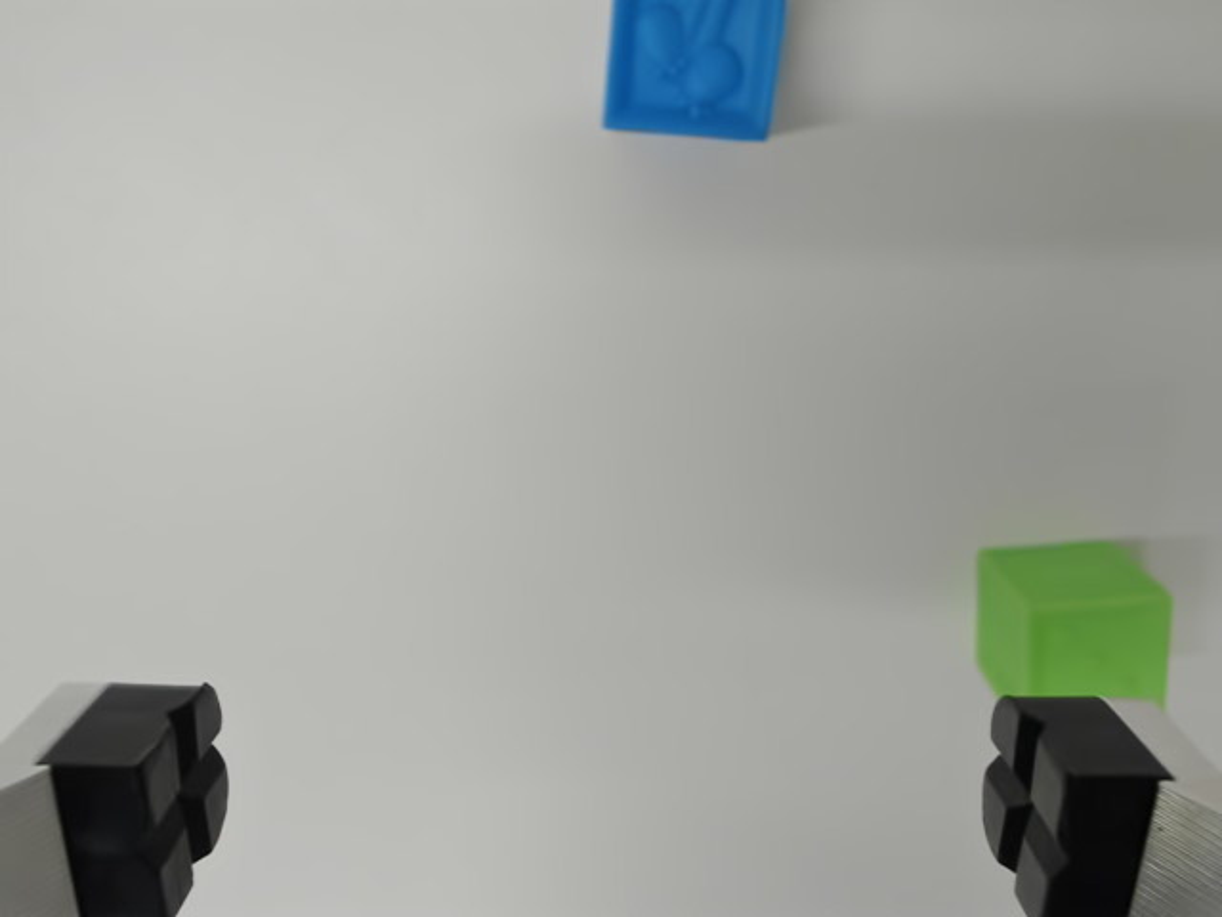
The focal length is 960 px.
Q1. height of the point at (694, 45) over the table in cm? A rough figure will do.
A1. 5

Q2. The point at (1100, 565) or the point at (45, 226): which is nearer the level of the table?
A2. point at (45, 226)

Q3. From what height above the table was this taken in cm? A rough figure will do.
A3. 38

